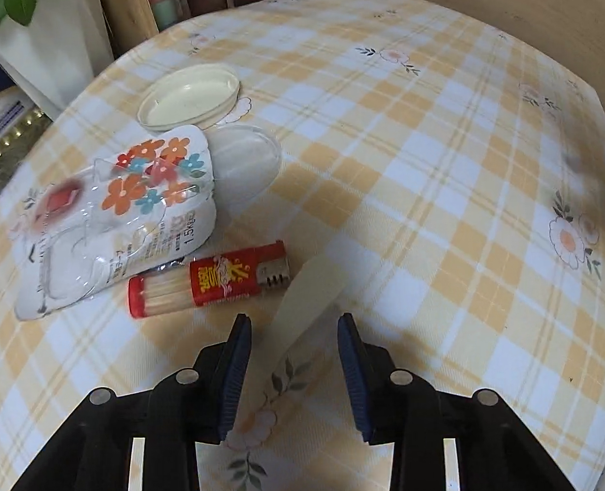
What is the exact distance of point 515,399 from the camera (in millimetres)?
107

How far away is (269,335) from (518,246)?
15.2 centimetres

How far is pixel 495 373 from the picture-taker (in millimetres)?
115

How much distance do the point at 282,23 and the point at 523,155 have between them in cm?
30.6

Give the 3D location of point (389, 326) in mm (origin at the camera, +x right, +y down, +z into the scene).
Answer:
(40, 37, 131)

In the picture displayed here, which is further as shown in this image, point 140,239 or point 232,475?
point 140,239

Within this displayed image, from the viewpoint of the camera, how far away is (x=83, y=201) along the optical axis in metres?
0.16

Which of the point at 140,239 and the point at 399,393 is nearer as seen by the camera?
the point at 399,393

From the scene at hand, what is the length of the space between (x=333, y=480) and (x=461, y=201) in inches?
6.50

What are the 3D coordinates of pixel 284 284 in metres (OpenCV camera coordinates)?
(-0.009, 0.018, 0.140)

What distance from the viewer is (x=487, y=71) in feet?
0.82

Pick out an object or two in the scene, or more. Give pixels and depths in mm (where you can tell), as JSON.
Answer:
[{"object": "pale cream paper strip", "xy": [294, 305], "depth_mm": 137}, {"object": "cream lid", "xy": [188, 97], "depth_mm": 221}, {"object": "flowered plastic bag", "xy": [120, 213], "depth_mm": 151}, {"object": "red toothpick box", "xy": [217, 283], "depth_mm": 132}, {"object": "checked tablecloth", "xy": [440, 165], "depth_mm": 177}, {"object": "clear lid", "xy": [246, 160]}]

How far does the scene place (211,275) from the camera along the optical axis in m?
0.13

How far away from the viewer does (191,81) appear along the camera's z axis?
0.23m

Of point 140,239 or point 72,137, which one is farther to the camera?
point 72,137

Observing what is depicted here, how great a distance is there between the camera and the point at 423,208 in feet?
0.53

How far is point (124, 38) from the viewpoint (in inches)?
11.27
